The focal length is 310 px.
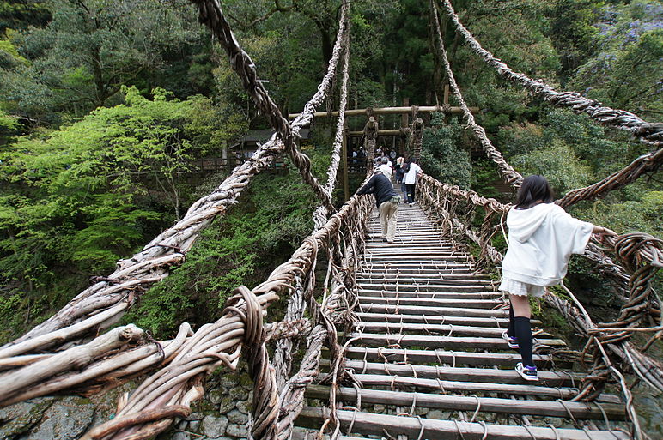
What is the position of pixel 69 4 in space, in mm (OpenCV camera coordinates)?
(-6585, -5407, 7739)

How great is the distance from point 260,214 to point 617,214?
256 inches

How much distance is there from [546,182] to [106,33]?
33.3 feet

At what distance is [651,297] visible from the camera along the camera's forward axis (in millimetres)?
1072

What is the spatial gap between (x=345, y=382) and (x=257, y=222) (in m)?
5.96

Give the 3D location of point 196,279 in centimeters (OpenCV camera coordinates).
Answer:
(-258, 113, 587)

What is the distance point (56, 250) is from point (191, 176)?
380cm

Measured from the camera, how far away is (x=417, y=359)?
59.6 inches

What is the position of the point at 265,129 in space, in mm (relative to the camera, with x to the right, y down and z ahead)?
(-2400, -3318, 11274)

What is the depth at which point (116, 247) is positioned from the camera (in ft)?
22.9

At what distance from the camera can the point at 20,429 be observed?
14.4ft

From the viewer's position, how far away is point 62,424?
4472 mm

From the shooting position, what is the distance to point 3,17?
9.81 metres

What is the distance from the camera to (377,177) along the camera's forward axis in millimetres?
3398

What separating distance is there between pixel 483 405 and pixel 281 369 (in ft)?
2.66

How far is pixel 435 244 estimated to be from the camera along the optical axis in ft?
11.2

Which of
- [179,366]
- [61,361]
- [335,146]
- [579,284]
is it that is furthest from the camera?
[579,284]

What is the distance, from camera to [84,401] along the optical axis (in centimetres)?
487

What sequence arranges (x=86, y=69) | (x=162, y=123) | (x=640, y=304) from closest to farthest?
(x=640, y=304) → (x=162, y=123) → (x=86, y=69)

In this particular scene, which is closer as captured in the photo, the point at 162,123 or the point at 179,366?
the point at 179,366

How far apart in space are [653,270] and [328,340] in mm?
1131

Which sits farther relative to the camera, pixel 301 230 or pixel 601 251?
pixel 301 230

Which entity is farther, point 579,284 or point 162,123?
point 162,123
